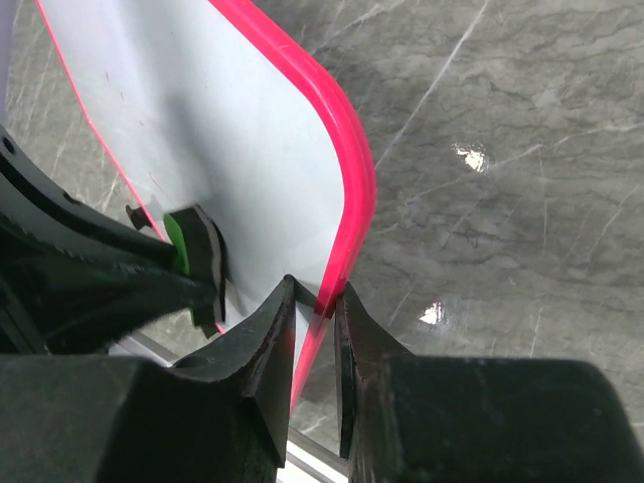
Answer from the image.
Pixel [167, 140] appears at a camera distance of 20.8 cm.
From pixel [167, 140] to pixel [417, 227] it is 17.2 cm.
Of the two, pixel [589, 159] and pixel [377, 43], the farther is pixel [377, 43].
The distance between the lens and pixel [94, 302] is 18.2 cm.
